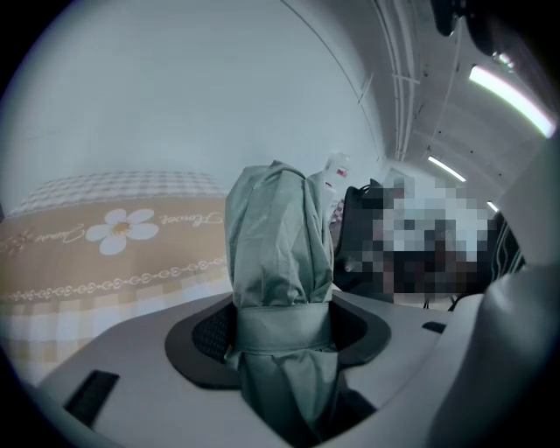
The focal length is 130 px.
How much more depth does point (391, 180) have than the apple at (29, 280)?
I can't answer that: there isn't an apple in the photo.

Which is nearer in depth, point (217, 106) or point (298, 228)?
Point (298, 228).

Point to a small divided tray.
I can't see the small divided tray here.

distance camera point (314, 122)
38.3 in.

